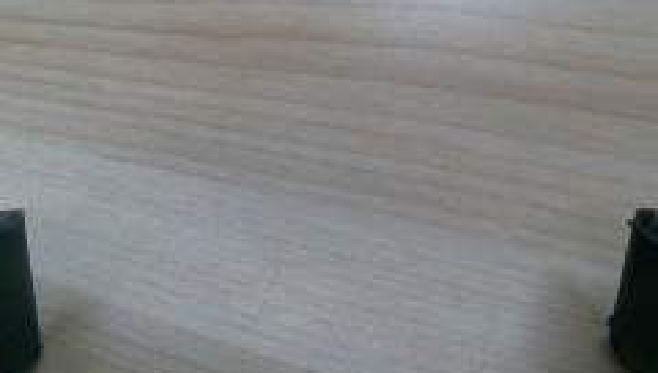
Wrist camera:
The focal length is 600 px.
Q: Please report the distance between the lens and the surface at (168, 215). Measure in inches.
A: 4.1 inches
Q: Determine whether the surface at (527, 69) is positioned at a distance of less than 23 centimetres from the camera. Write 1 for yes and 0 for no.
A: 1
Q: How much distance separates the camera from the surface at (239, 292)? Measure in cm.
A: 9.8 centimetres
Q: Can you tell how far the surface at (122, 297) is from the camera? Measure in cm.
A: 9.6 centimetres
